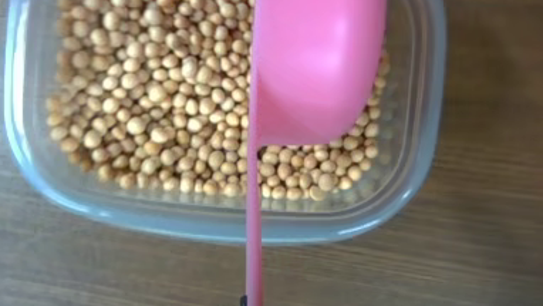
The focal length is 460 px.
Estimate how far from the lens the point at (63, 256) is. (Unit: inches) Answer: 9 inches.
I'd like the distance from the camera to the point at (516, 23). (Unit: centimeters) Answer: 24 centimeters.
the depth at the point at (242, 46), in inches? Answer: 8 inches.
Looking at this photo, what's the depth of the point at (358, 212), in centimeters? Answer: 17 centimeters.
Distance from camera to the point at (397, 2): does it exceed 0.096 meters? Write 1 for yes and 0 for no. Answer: 1
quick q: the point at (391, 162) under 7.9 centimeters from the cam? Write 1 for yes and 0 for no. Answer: 0
